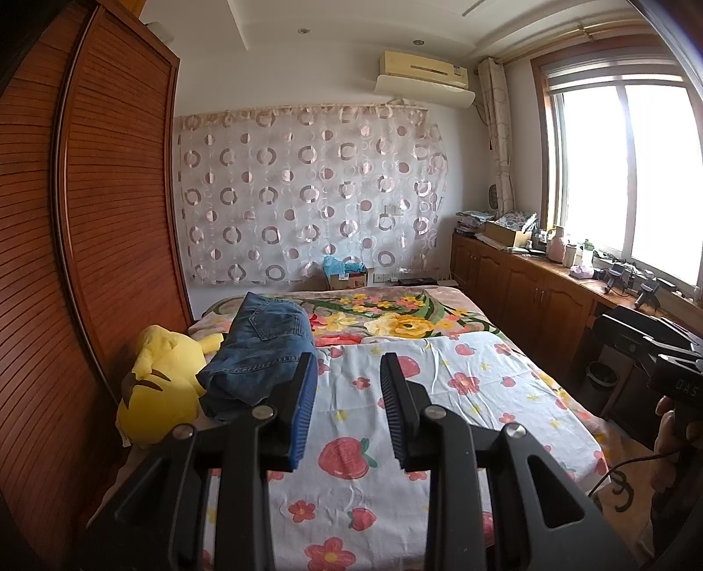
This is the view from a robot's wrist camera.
Prompt: Distance between the yellow plush toy at column 163, row 387 and the air conditioner at column 422, row 73 please
[metres]
Response: 2.517

Prompt: Give the depth of the jeans at column 264, row 347 relative to the camera. [metres]
Response: 0.419

Prompt: Would you say the air conditioner at column 422, row 73 is behind the yellow plush toy at column 163, row 387, depth-wise, from the camera's view? True or false?
Response: True

Prompt: Tell me the distance from the camera to the strawberry-and-flower sheet at column 440, row 395. [metres]
Response: 0.444

